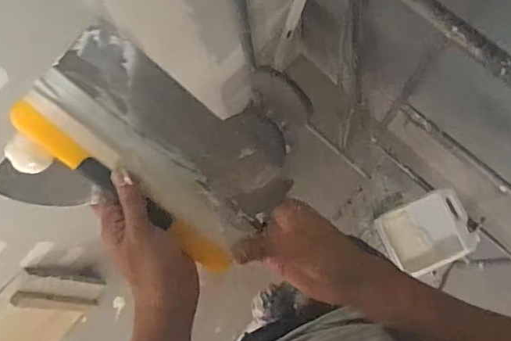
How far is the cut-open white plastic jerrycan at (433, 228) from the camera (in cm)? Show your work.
Endpoints: (385, 254), (468, 216)
Real size: about 27.9 cm
Apparent size = sqrt((468 - 385)^2 + (254 - 216)^2) = 91 px
Focal length: about 500 px
Distance from the camera = focal length * real size / apparent size = 500 * 27.9 / 91 = 153.3 cm
